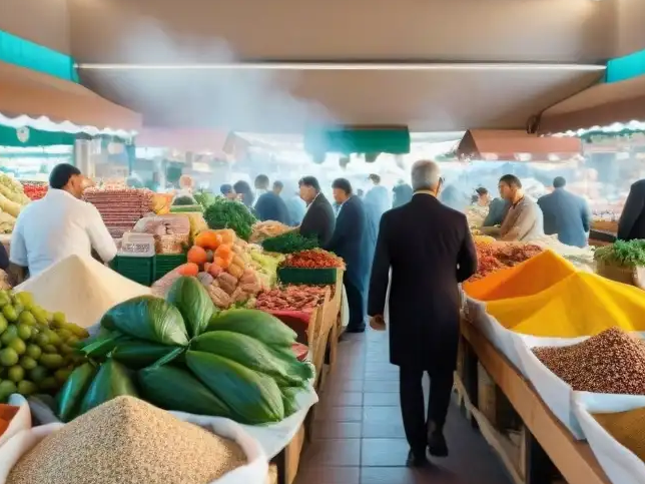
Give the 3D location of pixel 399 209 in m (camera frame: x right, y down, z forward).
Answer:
(0.41, -0.17, 3.95)

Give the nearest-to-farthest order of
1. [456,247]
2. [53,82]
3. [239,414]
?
[239,414] < [456,247] < [53,82]

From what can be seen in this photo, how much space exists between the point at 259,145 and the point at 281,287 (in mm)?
7780

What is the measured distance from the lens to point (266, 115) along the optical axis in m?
11.6

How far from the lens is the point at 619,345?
8.21ft

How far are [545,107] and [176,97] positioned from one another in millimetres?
5714

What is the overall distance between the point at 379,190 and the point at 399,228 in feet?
25.5

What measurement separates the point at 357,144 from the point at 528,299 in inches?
332

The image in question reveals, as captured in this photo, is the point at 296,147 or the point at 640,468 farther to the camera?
the point at 296,147

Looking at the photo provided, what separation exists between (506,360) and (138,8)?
9.45 m

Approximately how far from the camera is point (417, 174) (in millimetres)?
4064

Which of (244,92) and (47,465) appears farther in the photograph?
(244,92)

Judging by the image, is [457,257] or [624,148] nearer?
[457,257]

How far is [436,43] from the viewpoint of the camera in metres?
10.8

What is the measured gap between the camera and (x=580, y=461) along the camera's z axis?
6.67ft

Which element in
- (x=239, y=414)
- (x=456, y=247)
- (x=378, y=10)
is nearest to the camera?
(x=239, y=414)

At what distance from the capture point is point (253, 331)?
8.03 ft

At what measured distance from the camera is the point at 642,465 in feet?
5.32

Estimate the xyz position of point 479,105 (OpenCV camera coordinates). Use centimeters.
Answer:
(248, -216, 1154)

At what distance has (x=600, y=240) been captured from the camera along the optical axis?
10.00 m

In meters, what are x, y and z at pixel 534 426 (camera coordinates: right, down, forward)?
(0.77, 0.67, 2.63)

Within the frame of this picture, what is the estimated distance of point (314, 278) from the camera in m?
5.50

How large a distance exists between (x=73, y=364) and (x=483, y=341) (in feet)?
7.17
